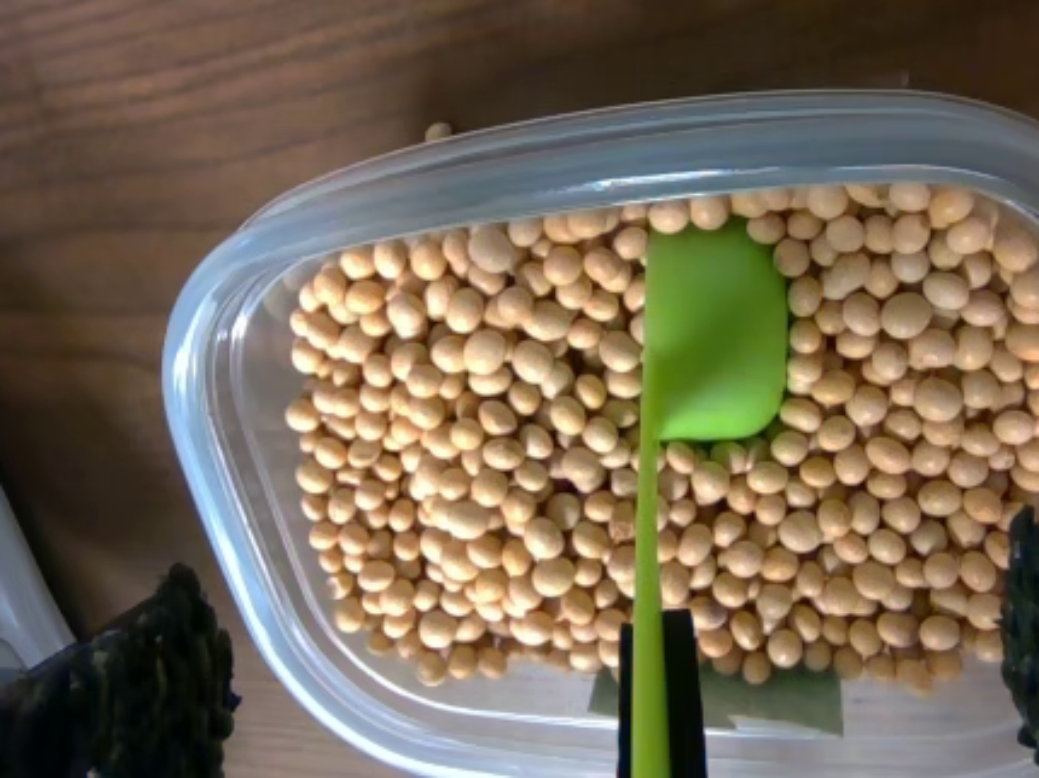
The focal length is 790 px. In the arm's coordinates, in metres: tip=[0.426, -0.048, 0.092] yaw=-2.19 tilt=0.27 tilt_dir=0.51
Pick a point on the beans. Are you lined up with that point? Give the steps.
Beans: at (472, 440)
Where the gripper would land: (654, 449)
Offset right in the picture ≈ -0.033 m
Offset up in the picture ≈ 0.000 m
Picture right, in the arm's axes = (cos(yaw), sin(yaw)) = (cos(-2.19), sin(-2.19)) = (-0.580, -0.814)
Picture up, in the arm's axes = (-sin(yaw), cos(yaw)) = (0.814, -0.580)
Move = offset right × picture right + offset up × picture up = -0.033 × (-0.580, -0.814) + 0.000 × (0.814, -0.580) = (0.019, 0.027) m
New position = tip + move = (0.426, -0.048) + (0.019, 0.027) = (0.445, -0.021) m
Distance to move = √(0.019² + 0.027²) = 0.033 m
Lined up (within 0.02 m)? 0.033 ≥ 0.02, so no
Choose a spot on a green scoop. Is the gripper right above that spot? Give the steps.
Green scoop: at (714, 344)
Where the gripper would land: (654, 449)
Offset right in the picture ≈ 0.010 m
Offset up in the picture ≈ 0.022 m
Picture right, in the arm's axes = (cos(yaw), sin(yaw)) = (cos(-2.19), sin(-2.19)) = (-0.580, -0.814)
Picture up, in the arm's axes = (-sin(yaw), cos(yaw)) = (0.814, -0.580)
Move = offset right × picture right + offset up × picture up = 0.010 × (-0.580, -0.814) + 0.022 × (0.814, -0.580) = (0.012, -0.021) m
New position = tip + move = (0.426, -0.048) + (0.012, -0.021) = (0.438, -0.069) m
Distance to move = √(0.012² + (-0.021)²) = 0.024 m
Lined up (within 0.02 m)? 0.024 ≥ 0.02, so no
